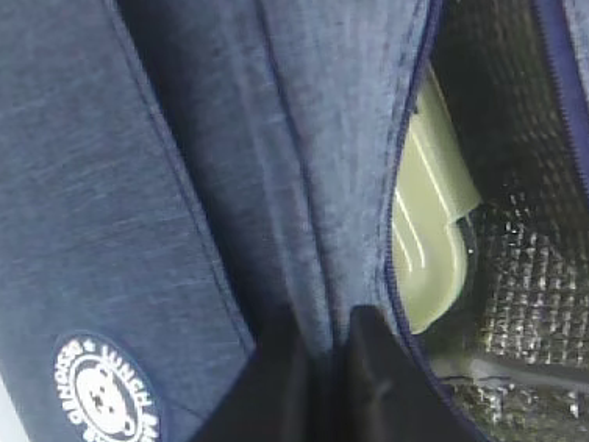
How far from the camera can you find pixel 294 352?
10.1 cm

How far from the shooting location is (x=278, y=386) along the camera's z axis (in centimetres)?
9.3

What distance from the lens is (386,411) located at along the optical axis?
0.088 m

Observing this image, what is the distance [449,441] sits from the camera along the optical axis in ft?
0.268

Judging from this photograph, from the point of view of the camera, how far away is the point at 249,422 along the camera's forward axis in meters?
0.086

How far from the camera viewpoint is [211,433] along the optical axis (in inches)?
3.31

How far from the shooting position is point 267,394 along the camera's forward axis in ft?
0.299

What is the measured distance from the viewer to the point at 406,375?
9.5cm
